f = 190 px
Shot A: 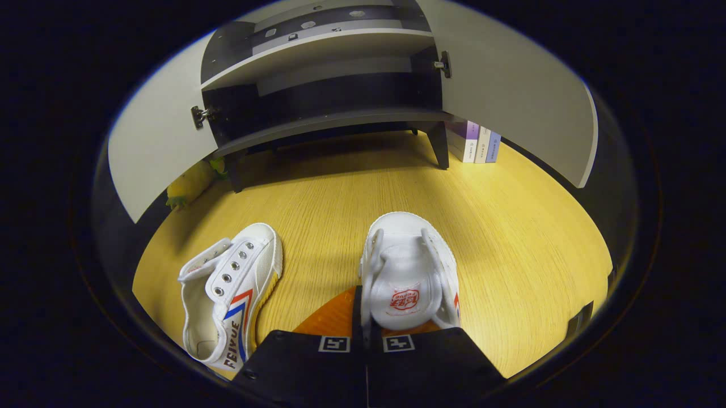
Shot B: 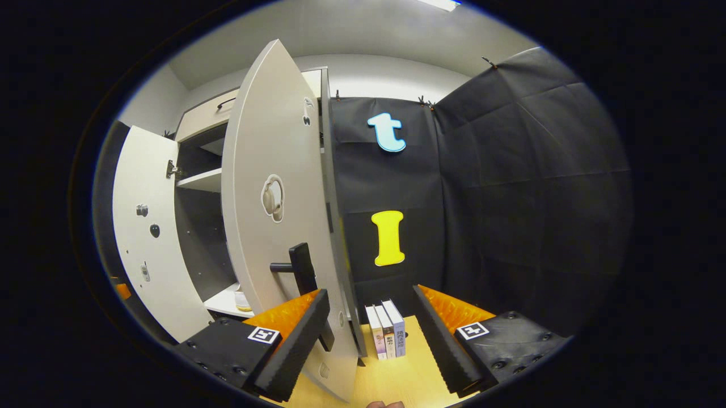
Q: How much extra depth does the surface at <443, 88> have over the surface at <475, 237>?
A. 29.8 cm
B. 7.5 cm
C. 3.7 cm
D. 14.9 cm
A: A
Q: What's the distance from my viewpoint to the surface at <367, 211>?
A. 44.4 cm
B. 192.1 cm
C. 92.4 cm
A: C
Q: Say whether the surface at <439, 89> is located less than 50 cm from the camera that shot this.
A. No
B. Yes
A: A
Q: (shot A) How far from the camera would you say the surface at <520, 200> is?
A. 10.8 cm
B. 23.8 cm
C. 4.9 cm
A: B
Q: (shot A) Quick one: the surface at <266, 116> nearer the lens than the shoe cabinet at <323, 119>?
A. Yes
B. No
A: B
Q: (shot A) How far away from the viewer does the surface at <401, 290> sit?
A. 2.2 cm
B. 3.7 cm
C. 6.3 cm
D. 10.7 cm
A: D
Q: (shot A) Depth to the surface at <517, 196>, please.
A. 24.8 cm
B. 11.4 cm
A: A
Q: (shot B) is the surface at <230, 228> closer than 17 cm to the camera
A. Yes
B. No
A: A
